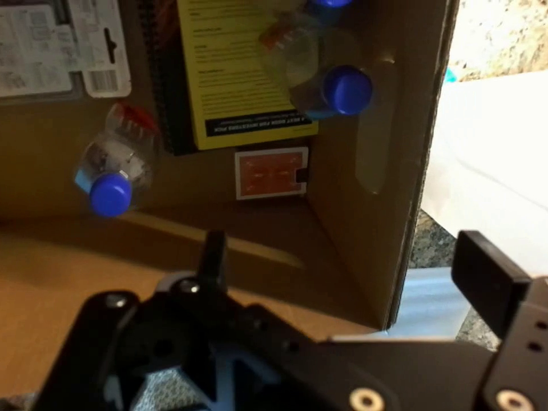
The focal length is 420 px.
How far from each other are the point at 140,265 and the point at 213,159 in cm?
15.6

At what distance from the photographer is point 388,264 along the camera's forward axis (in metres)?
0.32

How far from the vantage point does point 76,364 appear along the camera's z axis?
85 millimetres

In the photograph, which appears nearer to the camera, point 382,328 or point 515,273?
point 515,273

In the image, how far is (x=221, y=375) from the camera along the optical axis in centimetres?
9.8

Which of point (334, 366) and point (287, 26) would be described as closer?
point (334, 366)

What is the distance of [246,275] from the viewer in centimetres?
40.3

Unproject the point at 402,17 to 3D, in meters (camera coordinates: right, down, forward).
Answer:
(0.083, -0.122, 0.275)

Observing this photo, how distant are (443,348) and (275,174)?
43.5cm

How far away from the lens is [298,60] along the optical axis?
1.093 feet

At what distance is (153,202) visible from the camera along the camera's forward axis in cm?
51.7

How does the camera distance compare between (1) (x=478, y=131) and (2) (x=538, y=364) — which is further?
(1) (x=478, y=131)

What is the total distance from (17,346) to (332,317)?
25.1 centimetres

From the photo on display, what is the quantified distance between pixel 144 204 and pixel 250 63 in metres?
0.21

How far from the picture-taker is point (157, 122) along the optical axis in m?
0.47

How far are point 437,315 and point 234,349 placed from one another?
51.9cm

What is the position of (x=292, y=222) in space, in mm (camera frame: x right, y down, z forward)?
(21, 20, 490)

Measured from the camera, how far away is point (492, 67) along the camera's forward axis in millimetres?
545

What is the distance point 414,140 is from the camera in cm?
27.9

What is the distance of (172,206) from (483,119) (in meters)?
0.36

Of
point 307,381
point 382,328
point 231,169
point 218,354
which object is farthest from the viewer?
point 231,169

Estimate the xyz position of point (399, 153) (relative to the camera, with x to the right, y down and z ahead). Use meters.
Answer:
(0.089, -0.037, 0.299)

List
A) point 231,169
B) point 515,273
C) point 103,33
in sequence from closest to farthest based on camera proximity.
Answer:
point 515,273 → point 103,33 → point 231,169
